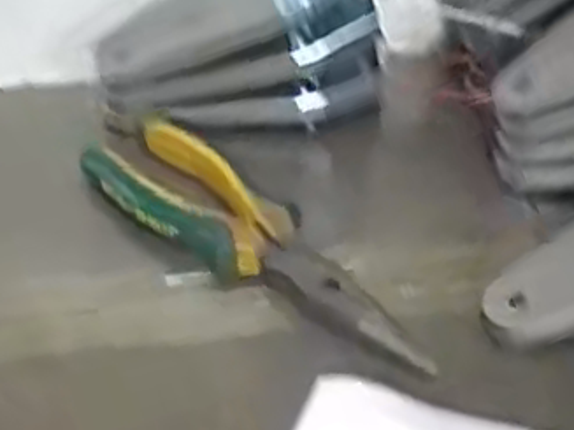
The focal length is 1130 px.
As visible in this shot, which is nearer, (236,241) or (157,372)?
(157,372)

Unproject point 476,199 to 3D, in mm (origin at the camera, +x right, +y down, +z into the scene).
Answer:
(100, -8, 592)

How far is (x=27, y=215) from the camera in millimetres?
509

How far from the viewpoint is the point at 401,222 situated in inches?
23.53

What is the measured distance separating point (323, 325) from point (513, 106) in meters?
0.14

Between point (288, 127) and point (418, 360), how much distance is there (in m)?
0.17

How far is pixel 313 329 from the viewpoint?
1.475 ft

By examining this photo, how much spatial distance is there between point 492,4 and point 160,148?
0.17 metres

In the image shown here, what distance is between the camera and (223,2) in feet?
1.80

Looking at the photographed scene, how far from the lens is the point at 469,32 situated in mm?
561

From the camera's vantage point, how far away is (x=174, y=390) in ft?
1.44

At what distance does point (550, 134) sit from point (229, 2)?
164 millimetres

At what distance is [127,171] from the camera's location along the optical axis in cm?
52.2

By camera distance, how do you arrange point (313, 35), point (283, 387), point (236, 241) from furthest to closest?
1. point (313, 35)
2. point (236, 241)
3. point (283, 387)

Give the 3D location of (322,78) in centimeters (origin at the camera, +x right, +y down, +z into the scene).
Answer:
(1.7, -6.5, 54.5)

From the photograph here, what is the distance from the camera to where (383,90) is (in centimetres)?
56.2

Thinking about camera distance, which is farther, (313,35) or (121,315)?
(313,35)

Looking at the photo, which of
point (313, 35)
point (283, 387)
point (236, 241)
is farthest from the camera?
point (313, 35)

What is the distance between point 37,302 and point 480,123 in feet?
0.79

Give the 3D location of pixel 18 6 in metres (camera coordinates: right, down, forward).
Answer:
(-0.166, -0.129, 0.719)

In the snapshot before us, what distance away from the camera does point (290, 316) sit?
18.14 inches

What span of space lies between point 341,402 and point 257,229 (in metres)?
0.10

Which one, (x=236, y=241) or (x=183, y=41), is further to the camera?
(x=183, y=41)
